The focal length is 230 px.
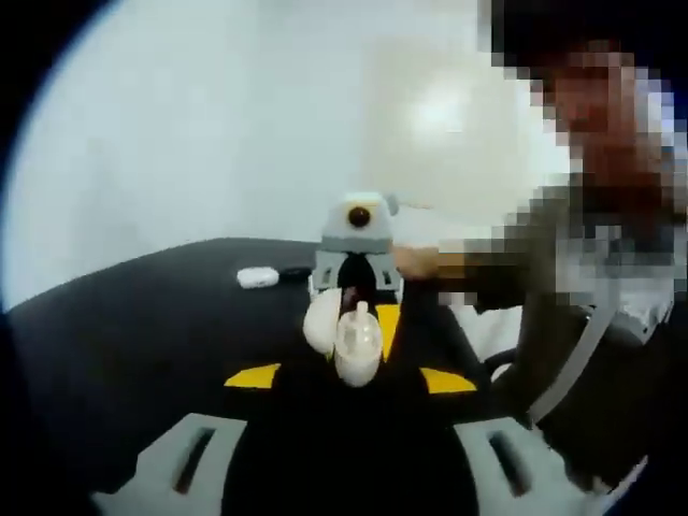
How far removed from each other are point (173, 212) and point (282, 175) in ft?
1.232

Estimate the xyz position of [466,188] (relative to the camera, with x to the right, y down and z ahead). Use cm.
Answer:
(37.7, -25.1, 64.9)

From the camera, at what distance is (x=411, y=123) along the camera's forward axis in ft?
2.011

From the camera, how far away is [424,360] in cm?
16.2

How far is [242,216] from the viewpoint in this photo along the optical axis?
739mm

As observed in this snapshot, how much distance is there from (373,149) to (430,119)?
0.741 ft

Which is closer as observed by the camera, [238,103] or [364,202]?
[364,202]

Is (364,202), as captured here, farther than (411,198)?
No

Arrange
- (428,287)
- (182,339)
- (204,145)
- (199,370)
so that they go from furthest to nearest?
(204,145)
(428,287)
(182,339)
(199,370)

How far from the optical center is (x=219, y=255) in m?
0.466

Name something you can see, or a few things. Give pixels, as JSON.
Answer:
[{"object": "black table", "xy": [140, 333]}]

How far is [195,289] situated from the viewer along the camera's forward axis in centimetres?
25.8

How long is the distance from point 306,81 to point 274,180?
1.271 ft

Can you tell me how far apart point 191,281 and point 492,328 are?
3.016 feet

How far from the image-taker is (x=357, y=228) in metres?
0.227

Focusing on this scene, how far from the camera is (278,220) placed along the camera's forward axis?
0.734 m

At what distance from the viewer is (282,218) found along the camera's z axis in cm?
73.1

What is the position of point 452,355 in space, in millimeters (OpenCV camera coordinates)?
(85, 76, 168)
